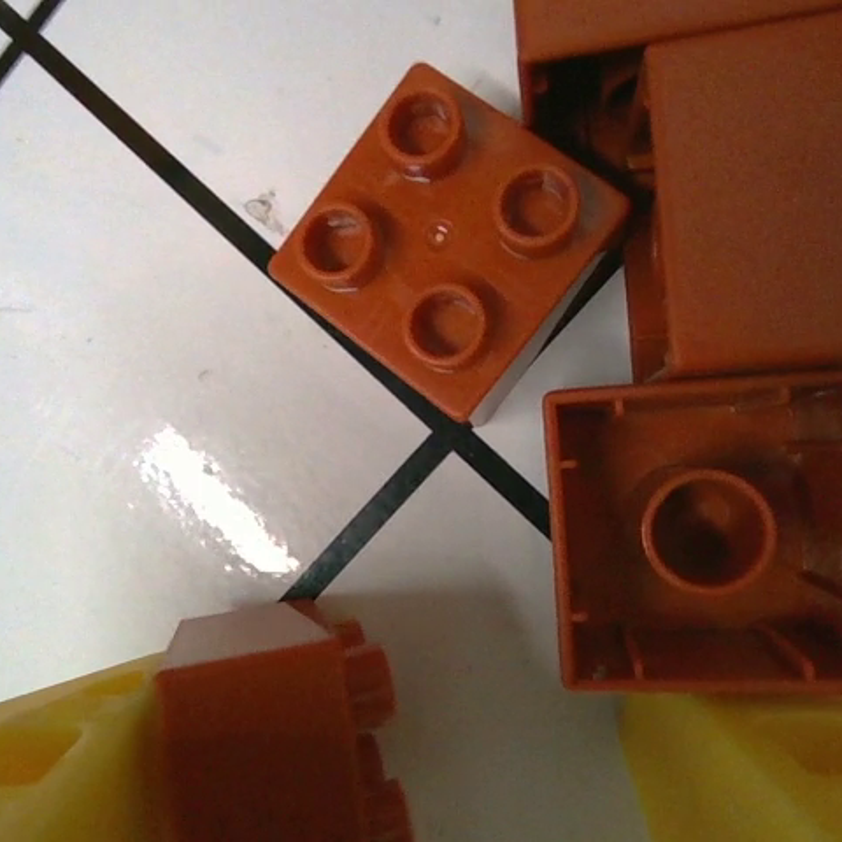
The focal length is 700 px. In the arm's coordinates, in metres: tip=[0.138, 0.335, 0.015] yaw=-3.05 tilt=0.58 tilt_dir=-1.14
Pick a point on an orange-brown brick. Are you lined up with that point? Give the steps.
Orange-brown brick: at (274, 727)
Where the gripper would land: (412, 684)
Error right in the picture ≈ -0.009 m
Error up in the picture ≈ 0.002 m
Picture right, in the arm's axes = (cos(yaw), sin(yaw)) = (cos(-3.05), sin(-3.05)) = (-0.996, -0.091)
Picture up, in the arm's axes = (-sin(yaw), cos(yaw)) = (0.091, -0.996)
Move = error right × picture right + error up × picture up = -0.009 × (-0.996, -0.091) + 0.002 × (0.091, -0.996) = (0.009, -0.001) m
Target = tip + move = (0.138, 0.335) + (0.009, -0.001) = (0.147, 0.334) m
Length of the move = √(0.009² + (-0.001)²) = 0.009 m
Lined up (within 0.02 m)? 0.009 < 0.02, so yes
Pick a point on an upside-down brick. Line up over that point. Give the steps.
Upside-down brick: at (720, 530)
Where the gripper would land: (412, 684)
Error right in the picture ≈ 0.037 m
Error up in the picture ≈ 0.021 m
Picture right, in the arm's axes = (cos(yaw), sin(yaw)) = (cos(-3.05), sin(-3.05)) = (-0.996, -0.091)
Picture up, in the arm's axes = (-sin(yaw), cos(yaw)) = (0.091, -0.996)
Move = error right × picture right + error up × picture up = 0.037 × (-0.996, -0.091) + 0.021 × (0.091, -0.996) = (-0.035, -0.024) m
Target = tip + move = (0.138, 0.335) + (-0.035, -0.024) = (0.103, 0.311) m
Length of the move = √((-0.035)² + (-0.024)²) = 0.042 m
Lined up before moving (within 0.02 m)? 0.042 ≥ 0.02, so no
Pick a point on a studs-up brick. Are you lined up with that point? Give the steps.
Studs-up brick: at (446, 241)
Where the gripper would land: (412, 684)
Error right in the picture ≈ 0.009 m
Error up in the picture ≈ 0.054 m
Picture right, in the arm's axes = (cos(yaw), sin(yaw)) = (cos(-3.05), sin(-3.05)) = (-0.996, -0.091)
Picture up, in the arm's axes = (-sin(yaw), cos(yaw)) = (0.091, -0.996)
Move = error right × picture right + error up × picture up = 0.009 × (-0.996, -0.091) + 0.054 × (0.091, -0.996) = (-0.004, -0.055) m
Target = tip + move = (0.138, 0.335) + (-0.004, -0.055) = (0.134, 0.280) m
Length of the move = √((-0.004)² + (-0.055)²) = 0.055 m
Lined up (within 0.02 m)? 0.055 ≥ 0.02, so no
